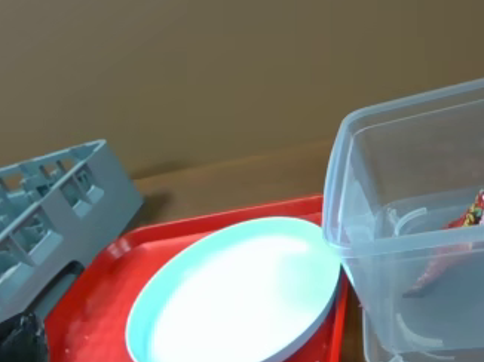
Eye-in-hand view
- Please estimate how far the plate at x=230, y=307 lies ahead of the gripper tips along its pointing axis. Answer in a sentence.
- Along the tool axis, the plate at x=230, y=307 sits beyond the tool tip by 238 mm.
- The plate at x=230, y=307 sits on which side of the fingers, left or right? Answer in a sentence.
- To line up with the plate at x=230, y=307, the gripper must shift left.
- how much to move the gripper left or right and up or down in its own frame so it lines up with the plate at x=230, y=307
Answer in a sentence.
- To center the plate at x=230, y=307 on the tool axis, the gripper moves 40 mm left and 204 mm down.
